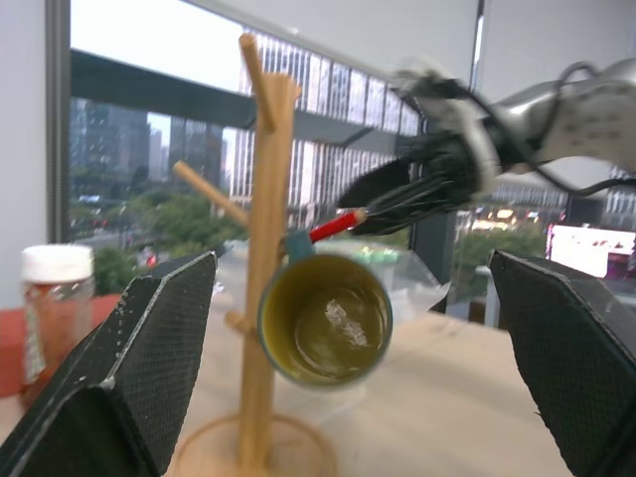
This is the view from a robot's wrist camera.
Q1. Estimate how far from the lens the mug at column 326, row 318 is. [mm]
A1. 267 mm

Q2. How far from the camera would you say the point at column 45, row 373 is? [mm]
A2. 325 mm

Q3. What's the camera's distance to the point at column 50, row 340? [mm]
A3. 321 mm

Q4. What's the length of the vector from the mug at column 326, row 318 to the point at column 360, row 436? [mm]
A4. 149 mm

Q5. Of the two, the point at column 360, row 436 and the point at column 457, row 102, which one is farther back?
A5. the point at column 360, row 436

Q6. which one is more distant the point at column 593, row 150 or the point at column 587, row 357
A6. the point at column 593, row 150

